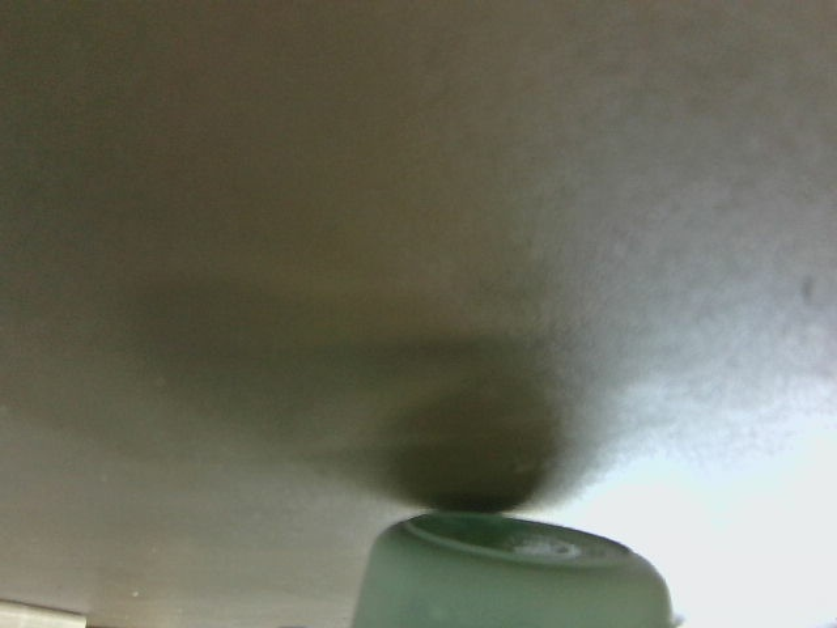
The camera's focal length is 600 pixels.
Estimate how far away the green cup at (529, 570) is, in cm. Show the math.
True size ≈ 4.9 cm
Edges: (366, 570), (655, 570)
Size in the image = 655 − 366 = 289 px
Distance from the camera = focal length × true size / size in the image = 600 × 4.9 / 289 = 10.2 cm
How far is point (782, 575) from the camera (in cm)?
21.6
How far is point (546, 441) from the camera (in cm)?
9.9
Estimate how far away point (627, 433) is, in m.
0.096
